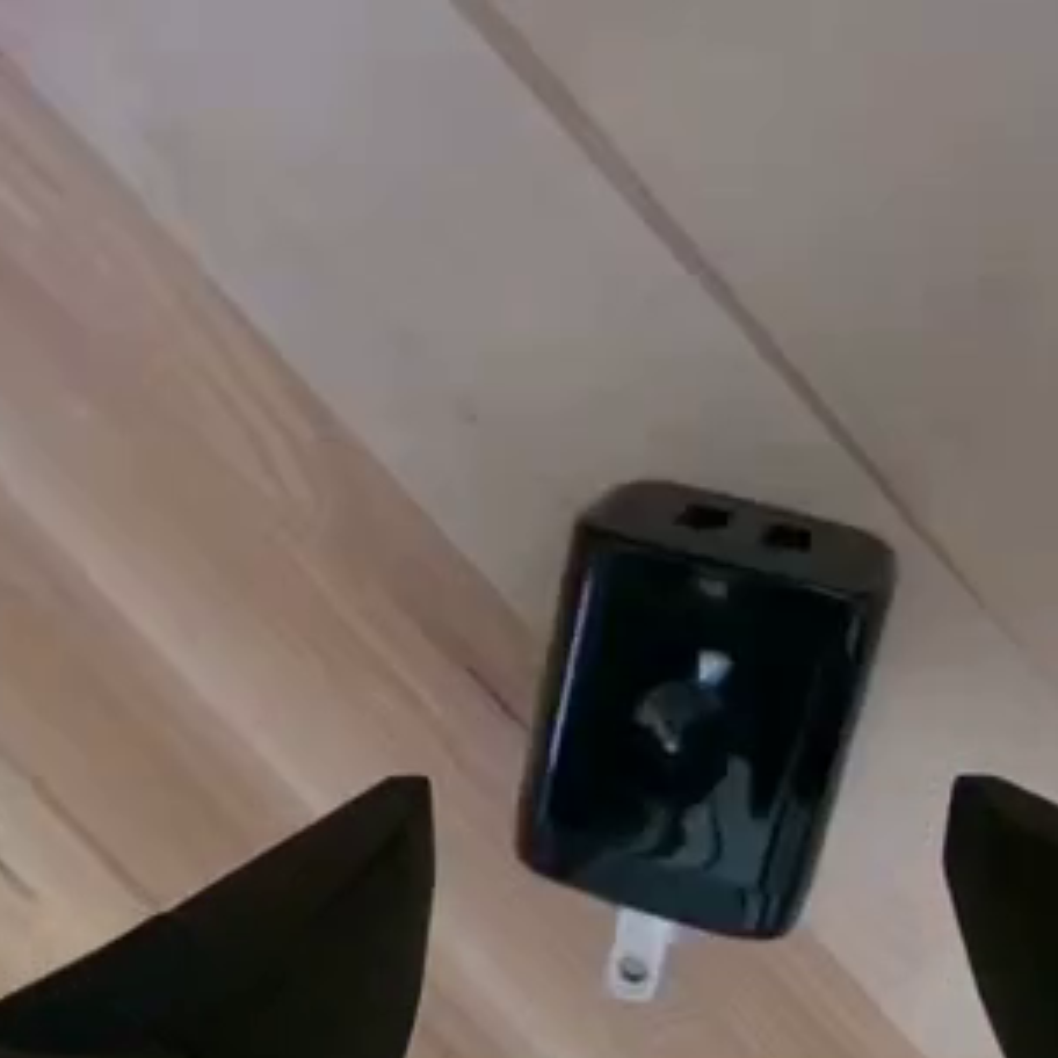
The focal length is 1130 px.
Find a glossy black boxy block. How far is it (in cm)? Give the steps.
Position in the image: (722, 603)
Opposite edges: (549, 667), (845, 747)
Size in pixels = sqrt((845 - 549)**2 + (747 - 667)**2) = 307 px
Physical size ~ 3.0 cm
Depth = focal length * physical size / size in pixels = 1130 * 3.0 / 307 = 11.0 cm
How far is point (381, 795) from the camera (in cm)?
10.1
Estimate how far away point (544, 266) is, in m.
0.131
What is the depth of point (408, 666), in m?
0.149
